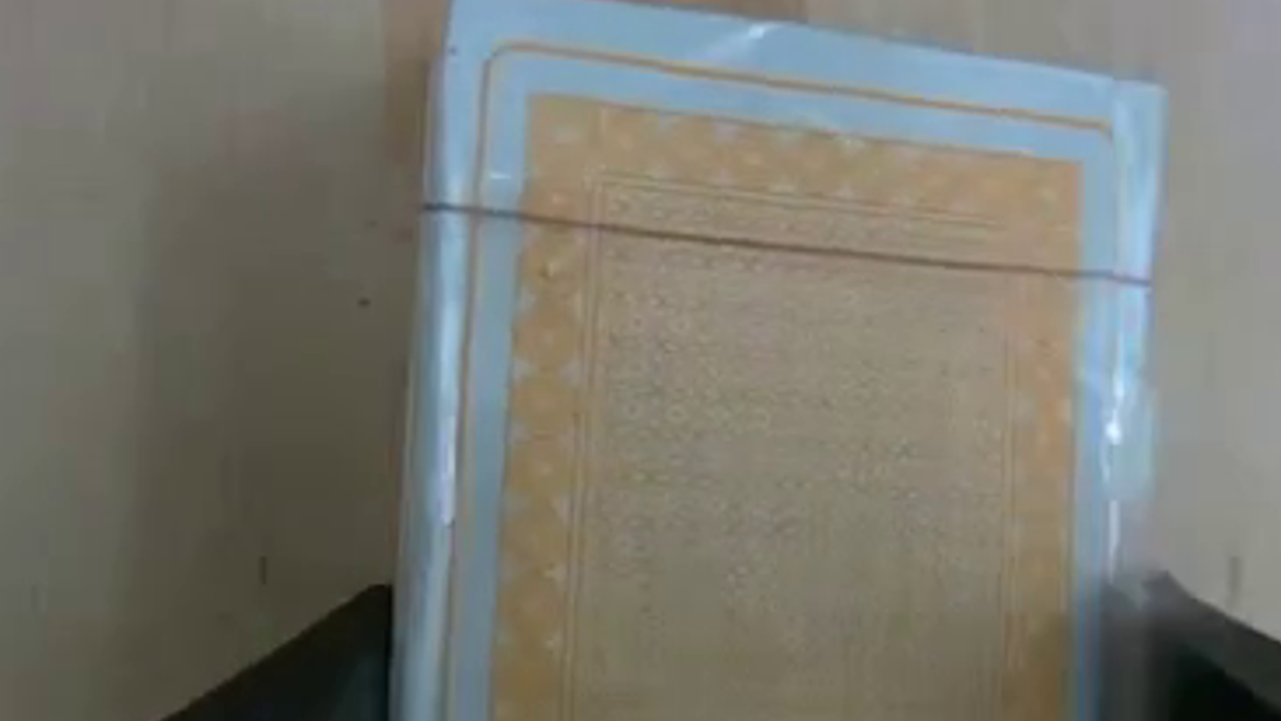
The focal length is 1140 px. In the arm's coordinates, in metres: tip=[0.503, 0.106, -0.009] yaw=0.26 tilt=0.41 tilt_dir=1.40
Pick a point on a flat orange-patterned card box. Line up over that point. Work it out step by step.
Flat orange-patterned card box: at (750, 512)
Where the gripper would land: (768, 640)
Offset right in the image ≈ -0.009 m
Offset up in the image ≈ 0.014 m
Image right, in the arm's axes = (cos(yaw), sin(yaw)) = (cos(0.26), sin(0.26)) = (0.966, 0.257)
Image up, in the arm's axes = (-sin(yaw), cos(yaw)) = (-0.257, 0.966)
Move = offset right × image right + offset up × image up = -0.009 × (0.966, 0.257) + 0.014 × (-0.257, 0.966) = (-0.012, 0.011) m
Target = tip + move = (0.503, 0.106) + (-0.012, 0.011) = (0.491, 0.117) m
Length of the move = √((-0.012)² + 0.011²) = 0.016 m
Lined up before the move (within 0.02 m)? 0.016 < 0.02, so yes
